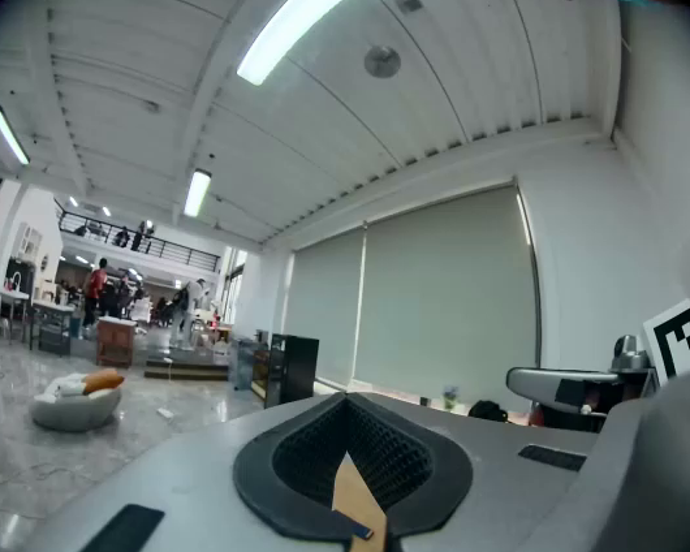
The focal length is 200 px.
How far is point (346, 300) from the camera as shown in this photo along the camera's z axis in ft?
7.986

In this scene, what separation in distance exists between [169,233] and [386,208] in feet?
25.858

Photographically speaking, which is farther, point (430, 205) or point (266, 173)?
point (266, 173)

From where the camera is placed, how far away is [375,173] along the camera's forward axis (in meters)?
2.109

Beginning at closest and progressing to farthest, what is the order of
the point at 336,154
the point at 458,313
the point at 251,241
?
the point at 458,313
the point at 336,154
the point at 251,241

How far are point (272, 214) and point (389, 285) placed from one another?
222.6 cm

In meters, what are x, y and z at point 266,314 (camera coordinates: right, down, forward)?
(-1.474, 0.704, 3.481)

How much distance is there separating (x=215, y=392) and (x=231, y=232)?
3018mm

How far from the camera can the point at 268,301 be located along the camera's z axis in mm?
3542

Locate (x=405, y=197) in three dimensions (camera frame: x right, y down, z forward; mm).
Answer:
(642, -848, 2016)

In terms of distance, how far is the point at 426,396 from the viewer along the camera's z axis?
4.789ft

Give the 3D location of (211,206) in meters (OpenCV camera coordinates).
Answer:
(-2.158, -1.180, 2.805)

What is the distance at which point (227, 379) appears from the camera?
9.484ft

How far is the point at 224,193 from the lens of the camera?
2.496 m

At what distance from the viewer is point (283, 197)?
262.6 centimetres

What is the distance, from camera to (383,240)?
7.475ft

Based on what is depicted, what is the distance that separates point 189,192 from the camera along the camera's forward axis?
1.901m

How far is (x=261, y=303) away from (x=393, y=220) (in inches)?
116.92

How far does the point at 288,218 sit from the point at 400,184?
6.393ft

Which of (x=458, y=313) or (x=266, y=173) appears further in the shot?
(x=266, y=173)

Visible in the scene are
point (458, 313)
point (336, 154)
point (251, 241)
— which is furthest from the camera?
point (251, 241)

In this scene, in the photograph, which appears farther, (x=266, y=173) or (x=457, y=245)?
(x=266, y=173)

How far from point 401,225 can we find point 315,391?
2.169 meters
